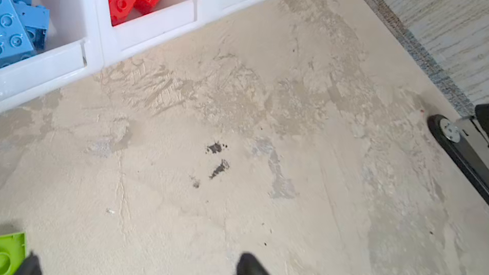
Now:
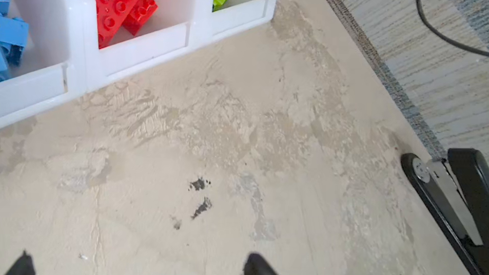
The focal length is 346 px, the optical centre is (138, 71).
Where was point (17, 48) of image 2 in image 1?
[41, 32]
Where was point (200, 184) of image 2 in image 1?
[217, 148]
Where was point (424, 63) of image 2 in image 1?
[448, 24]
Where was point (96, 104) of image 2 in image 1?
[115, 79]
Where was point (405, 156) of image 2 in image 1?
[431, 118]
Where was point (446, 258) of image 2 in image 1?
[482, 217]
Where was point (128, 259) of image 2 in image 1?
[151, 213]
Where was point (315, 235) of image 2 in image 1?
[335, 194]
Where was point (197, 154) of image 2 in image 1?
[213, 121]
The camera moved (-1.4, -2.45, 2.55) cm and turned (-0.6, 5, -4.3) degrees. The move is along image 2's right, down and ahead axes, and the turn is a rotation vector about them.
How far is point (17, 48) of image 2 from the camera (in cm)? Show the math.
Same point in image 1: (41, 32)
Lens distortion: small
With the camera's turn undone = (41, 32) rotated by (0.6, -5, 4.3) degrees = (11, 19)
Shift in y = 19 - 48 = -29 px
Pixels from centre = 19 - 71 = -52 px
Depth = (focal length × move down - pixels from centre × move ahead) / shift = (346 × (-2.45) - (-52) × 2.55) / (-29) = (-847.7 - (-132.6)) / (-29) = -715.1 / (-29) = 24.7 cm
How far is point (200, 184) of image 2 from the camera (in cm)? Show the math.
Same point in image 1: (217, 148)
Lens distortion: small, but non-square pixels can throw off triangulation
Estimated depth ≈ 29.7 cm
